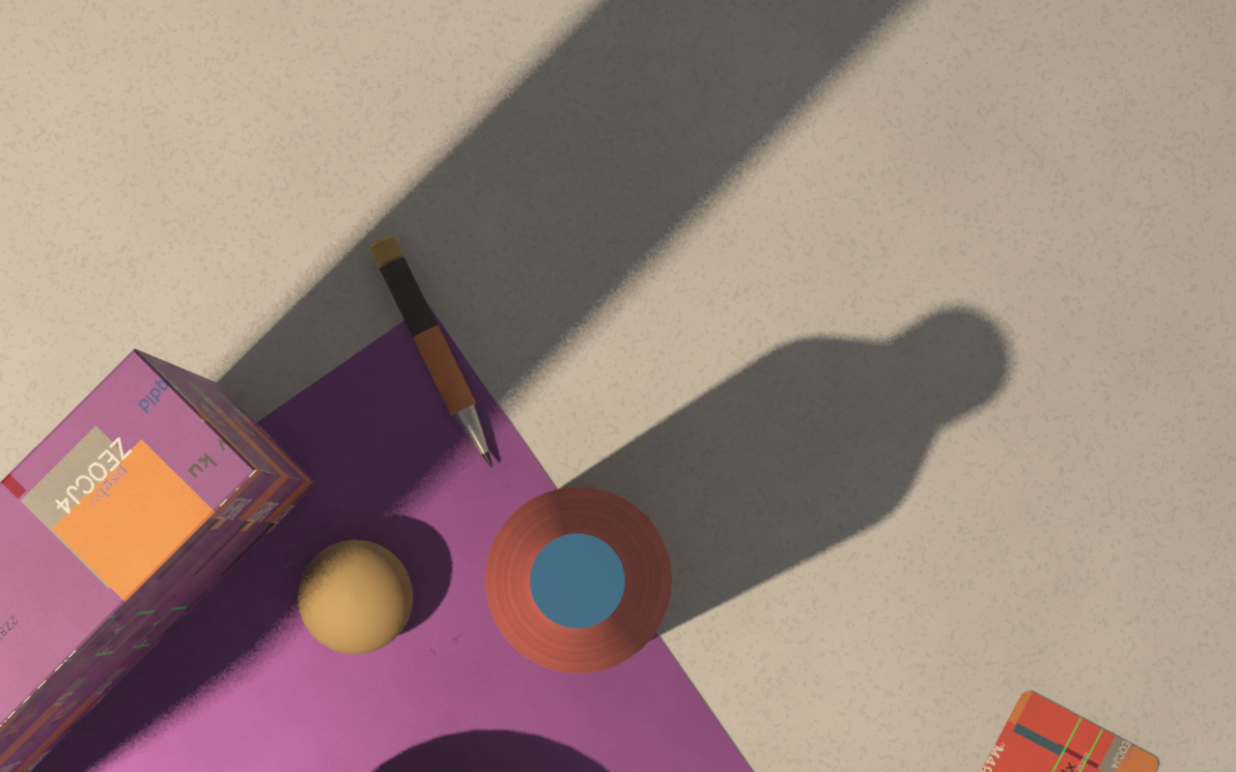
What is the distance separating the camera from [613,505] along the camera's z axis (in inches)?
63.42

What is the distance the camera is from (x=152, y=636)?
167.8 cm

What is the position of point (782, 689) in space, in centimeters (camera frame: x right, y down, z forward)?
(5.8, 10.6, 173.8)

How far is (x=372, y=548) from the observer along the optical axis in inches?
67.35

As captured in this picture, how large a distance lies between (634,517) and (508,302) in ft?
0.512

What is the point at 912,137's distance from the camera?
1.745 metres

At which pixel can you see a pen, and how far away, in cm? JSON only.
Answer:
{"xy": [429, 340], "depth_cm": 173.2}

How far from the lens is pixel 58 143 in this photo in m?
1.745

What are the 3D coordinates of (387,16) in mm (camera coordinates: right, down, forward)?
(-81, -130, 1746)

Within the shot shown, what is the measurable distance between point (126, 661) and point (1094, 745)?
34.0 centimetres

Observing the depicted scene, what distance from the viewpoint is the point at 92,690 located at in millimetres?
1652

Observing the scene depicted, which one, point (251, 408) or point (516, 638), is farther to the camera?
point (251, 408)

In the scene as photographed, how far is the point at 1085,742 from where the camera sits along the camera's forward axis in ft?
5.698

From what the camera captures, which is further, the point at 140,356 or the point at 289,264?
the point at 289,264

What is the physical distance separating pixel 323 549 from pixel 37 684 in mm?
284

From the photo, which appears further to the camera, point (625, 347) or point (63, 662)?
point (625, 347)

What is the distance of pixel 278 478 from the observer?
155.0 cm

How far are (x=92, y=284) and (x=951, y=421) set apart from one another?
306 millimetres
